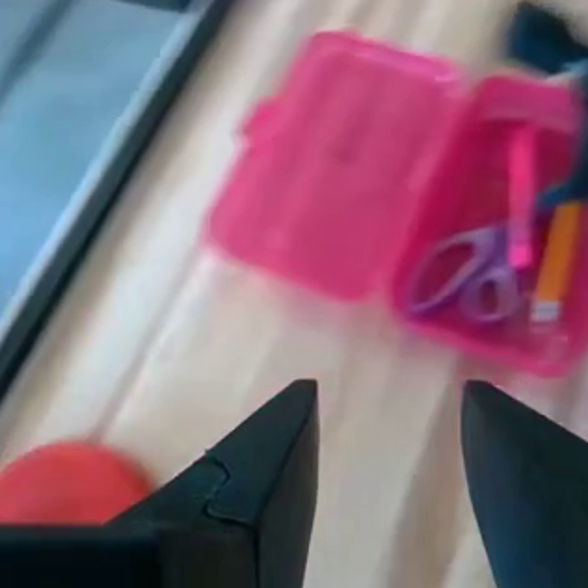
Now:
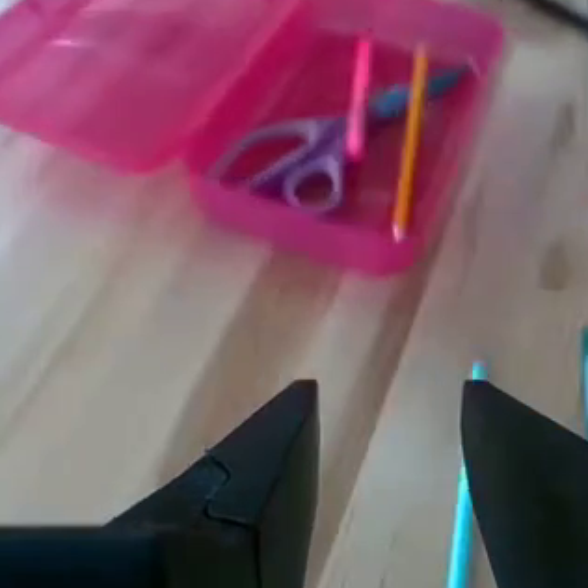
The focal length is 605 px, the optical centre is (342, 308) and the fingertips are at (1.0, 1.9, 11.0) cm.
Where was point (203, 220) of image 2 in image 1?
[404, 333]
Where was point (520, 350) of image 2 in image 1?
out of view
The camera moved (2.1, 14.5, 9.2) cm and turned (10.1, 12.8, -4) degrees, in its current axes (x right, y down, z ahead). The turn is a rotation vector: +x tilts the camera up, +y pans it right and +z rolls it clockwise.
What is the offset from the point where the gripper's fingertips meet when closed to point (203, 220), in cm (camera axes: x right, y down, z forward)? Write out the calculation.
Match in image 1: (404, 333)
Lens distortion: small
Corrected for the turn = (404, 333) rotated by (-10.1, -12.8, 4) degrees = (262, 442)
Disparity in y = 442 - 220 = 222 px
Pixels from centre = 442 - 308 = 134 px
Depth = (focal length · move down - pixels from centre · move ahead) / disparity = (605 · 14.5 - 134 · 9.2) / 222 = (8772.5 - 1232.8) / 222 = 7539.7 / 222 = 34.0 cm
Right of the camera = (x - centre x) · depth / focal length = (203 - 342) · 34.0 / 605 = -7.8 cm
Down from the camera = (y - centre y) · depth / focal length = (220 - 308) · 34.0 / 605 = -4.9 cm
Offset = (right, down, depth) - fingertips = (-7.8, -4.9, 34.0) - (1.0, 1.9, 11.0) = (-8.8, -6.8, 23.0) cm
Would closing now pinch that exact spot? no
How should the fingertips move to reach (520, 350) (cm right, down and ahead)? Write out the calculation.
Match in image 1: out of view, so can't triangulate
Depth by eye ≈ 31.1 cm
Right of the camera = (x - centre x) · depth / focal length = (520 - 342) · 31.1 / 605 = 9.2 cm
Down from the camera = (y - centre y) · depth / focal length = (350 - 308) · 31.1 / 605 = 2.2 cm
Offset = (right, down, depth) - fingertips = (9.2, 2.2, 31.1) - (1.0, 1.9, 11.0) = (8.2, 0.3, 20.1) cm
Would closing now pinch that exact spot? no
